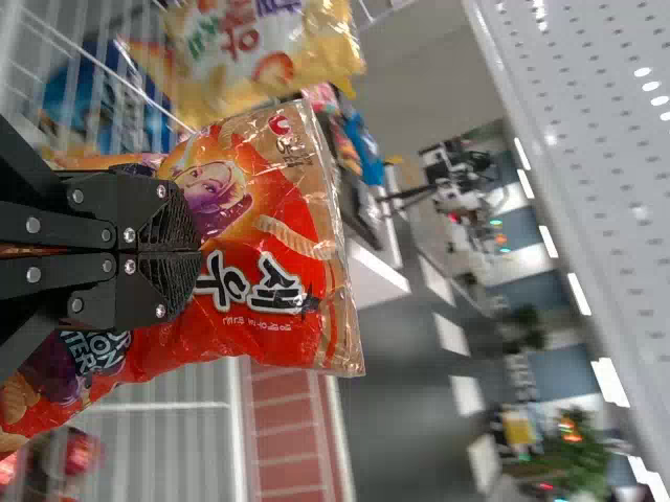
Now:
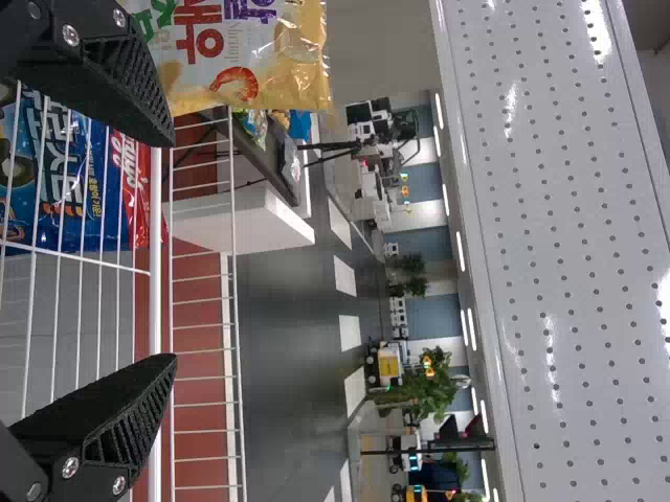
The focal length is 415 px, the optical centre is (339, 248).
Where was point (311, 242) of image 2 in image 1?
[405, 291]
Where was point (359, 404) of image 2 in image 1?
[492, 479]
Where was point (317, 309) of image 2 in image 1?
[426, 370]
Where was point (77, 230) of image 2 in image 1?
hidden
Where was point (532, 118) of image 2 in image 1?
[573, 19]
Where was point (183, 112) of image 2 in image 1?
[238, 110]
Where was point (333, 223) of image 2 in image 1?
[429, 280]
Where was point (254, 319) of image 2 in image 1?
[361, 382]
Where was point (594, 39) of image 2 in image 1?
out of view
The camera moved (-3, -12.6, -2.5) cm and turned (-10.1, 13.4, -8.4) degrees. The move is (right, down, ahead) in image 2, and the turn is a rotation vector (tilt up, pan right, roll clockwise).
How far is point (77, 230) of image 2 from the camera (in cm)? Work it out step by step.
Same point in image 1: hidden, so can't triangulate
Depth ≈ 42.8 cm
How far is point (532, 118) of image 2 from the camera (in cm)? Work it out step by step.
Same point in image 1: (573, 19)
Lens distortion: small
Corrected for the turn = (573, 19) rotated by (10.1, -13.4, 8.4) degrees = (510, -23)
Disparity in y = -23 − 118 = -141 px
Pixels from centre = -23 − 248 = -271 px
Depth = (focal length × move down − pixels from centre × move ahead) / disparity = (415 × (-12.6) − (-271) × (-2.5)) / (-141) = (-5229 − 677.5) / (-141) = -5906.5 / (-141) = 41.9 cm
